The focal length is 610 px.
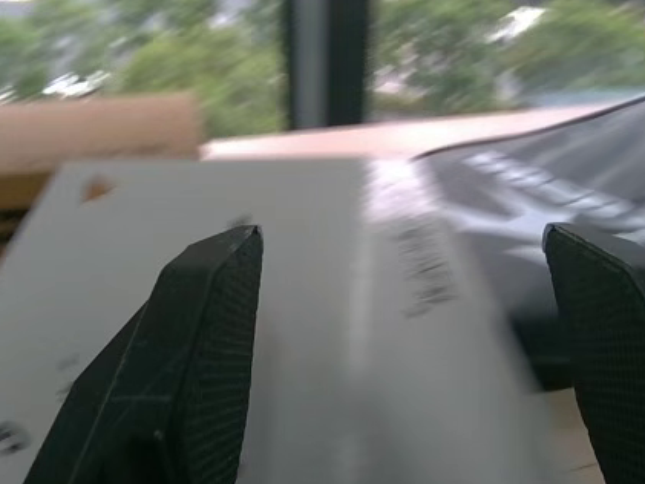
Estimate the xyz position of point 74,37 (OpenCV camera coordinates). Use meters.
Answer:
(-0.324, -0.268, 0.788)

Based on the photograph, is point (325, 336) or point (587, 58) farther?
point (587, 58)

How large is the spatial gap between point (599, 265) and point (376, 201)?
102mm

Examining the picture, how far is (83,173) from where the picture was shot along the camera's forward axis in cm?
19.8

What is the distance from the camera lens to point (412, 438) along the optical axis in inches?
4.41

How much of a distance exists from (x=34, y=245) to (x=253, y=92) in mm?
680

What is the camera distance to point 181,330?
0.228ft

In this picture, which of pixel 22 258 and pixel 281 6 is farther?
pixel 281 6

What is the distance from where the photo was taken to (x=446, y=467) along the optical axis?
0.107 m

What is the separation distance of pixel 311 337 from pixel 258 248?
0.038 metres

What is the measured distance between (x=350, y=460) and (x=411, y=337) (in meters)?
0.034

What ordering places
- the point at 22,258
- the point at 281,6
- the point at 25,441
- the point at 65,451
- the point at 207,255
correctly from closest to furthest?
the point at 65,451 → the point at 207,255 → the point at 25,441 → the point at 22,258 → the point at 281,6

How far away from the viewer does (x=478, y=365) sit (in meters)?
0.125

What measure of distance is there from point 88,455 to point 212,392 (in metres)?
0.017

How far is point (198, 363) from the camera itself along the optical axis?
0.068 metres

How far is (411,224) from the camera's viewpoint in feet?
0.563

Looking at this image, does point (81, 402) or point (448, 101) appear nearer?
point (81, 402)

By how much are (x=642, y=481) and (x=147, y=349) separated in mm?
60

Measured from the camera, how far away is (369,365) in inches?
5.00

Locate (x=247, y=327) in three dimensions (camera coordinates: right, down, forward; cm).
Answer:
(-1.1, 1.3, 9.2)

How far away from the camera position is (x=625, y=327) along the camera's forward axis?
0.074 meters

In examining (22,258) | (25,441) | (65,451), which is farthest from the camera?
(22,258)

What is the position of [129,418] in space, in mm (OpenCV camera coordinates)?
(-19, 17, 61)
